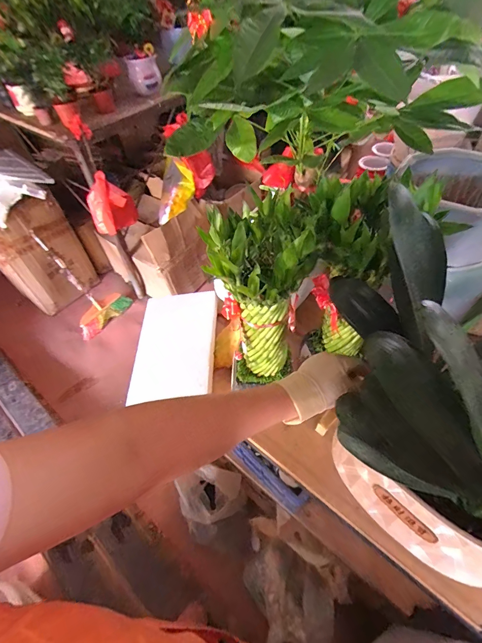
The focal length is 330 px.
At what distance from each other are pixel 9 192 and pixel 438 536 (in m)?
2.053

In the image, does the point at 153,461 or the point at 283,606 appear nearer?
the point at 153,461

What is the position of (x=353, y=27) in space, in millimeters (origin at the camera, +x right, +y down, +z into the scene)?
(136, -353, 398)

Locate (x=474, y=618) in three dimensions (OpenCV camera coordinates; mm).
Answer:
(349, 443, 494)

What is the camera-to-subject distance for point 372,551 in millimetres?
804

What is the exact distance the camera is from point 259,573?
1.070 metres

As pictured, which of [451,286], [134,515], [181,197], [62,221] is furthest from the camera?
[62,221]

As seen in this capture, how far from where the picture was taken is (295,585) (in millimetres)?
1013

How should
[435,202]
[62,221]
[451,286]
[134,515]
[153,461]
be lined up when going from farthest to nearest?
[62,221], [134,515], [451,286], [435,202], [153,461]

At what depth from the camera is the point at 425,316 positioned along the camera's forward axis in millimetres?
271

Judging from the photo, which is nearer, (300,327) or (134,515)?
(300,327)

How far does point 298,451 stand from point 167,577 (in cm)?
93.9

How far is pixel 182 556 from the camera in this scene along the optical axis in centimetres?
124.9

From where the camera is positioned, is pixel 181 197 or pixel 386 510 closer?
pixel 386 510

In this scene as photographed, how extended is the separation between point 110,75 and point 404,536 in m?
1.843

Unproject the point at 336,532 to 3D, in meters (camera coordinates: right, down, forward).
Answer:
(0.246, 0.540, 0.852)

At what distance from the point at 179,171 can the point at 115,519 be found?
5.139 feet

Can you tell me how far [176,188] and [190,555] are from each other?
1.628 metres

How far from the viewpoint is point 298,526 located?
94.6 centimetres

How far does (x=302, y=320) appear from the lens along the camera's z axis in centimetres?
87.5

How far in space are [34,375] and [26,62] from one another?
1.587 metres

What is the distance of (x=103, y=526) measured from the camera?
132.4 centimetres

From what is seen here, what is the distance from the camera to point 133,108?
141.4cm
